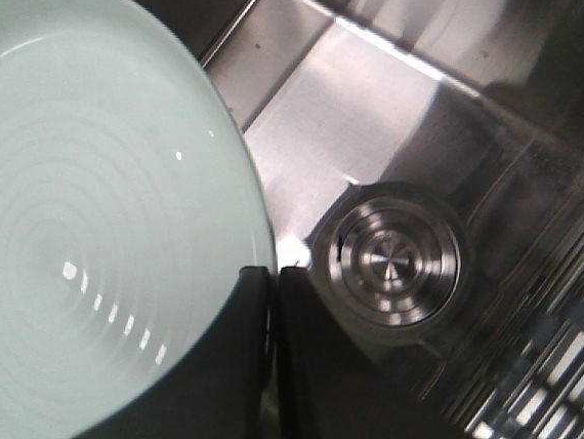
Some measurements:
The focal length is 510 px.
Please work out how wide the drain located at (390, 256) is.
I'd put it at 13.2 cm.

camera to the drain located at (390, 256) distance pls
45.6 cm, roughly.

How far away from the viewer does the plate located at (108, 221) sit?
It's 17.3 cm away.

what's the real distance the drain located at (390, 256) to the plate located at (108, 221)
Close to 33.1 cm.

